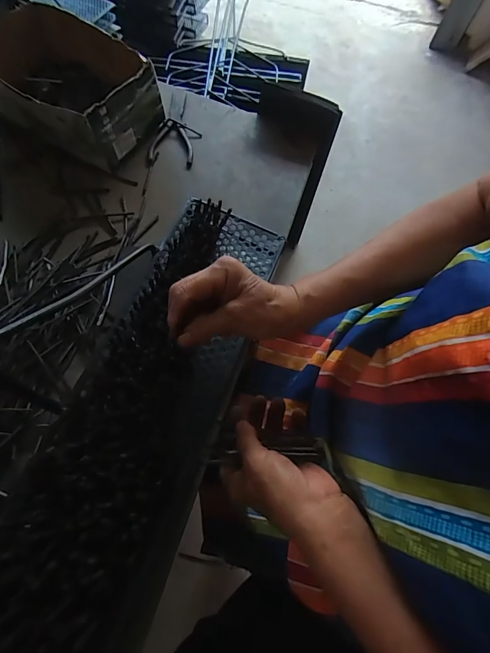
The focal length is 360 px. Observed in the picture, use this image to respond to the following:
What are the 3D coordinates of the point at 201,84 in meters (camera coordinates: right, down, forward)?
(-0.177, -0.974, 1.375)

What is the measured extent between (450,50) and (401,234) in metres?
2.086

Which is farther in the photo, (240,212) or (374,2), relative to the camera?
(374,2)

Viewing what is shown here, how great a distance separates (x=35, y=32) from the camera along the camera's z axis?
577 mm

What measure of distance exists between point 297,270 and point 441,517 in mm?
984

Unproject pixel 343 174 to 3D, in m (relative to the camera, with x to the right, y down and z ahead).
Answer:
(0.399, -0.621, 1.435)

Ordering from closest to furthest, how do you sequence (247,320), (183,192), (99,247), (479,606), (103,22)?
(479,606) → (247,320) → (99,247) → (183,192) → (103,22)

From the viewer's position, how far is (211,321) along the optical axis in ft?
0.976

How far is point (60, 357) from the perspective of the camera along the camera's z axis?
45.9 centimetres

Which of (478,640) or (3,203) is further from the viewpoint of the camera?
(3,203)

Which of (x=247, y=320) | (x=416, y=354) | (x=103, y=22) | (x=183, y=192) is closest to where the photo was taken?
(x=416, y=354)

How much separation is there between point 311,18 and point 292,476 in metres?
2.488

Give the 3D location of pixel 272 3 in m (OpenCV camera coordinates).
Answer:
(0.160, -1.888, 1.989)

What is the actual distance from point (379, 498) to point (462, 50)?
2.255 m

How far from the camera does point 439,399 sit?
0.236 metres

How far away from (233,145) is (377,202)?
912 mm

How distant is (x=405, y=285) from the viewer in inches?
13.88

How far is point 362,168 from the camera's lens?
1.462 metres

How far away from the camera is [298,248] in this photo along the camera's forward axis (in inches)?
46.37

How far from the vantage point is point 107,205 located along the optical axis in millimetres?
569

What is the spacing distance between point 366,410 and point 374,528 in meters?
0.092

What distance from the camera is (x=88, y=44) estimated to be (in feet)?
1.929

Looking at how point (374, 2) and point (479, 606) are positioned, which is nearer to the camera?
point (479, 606)
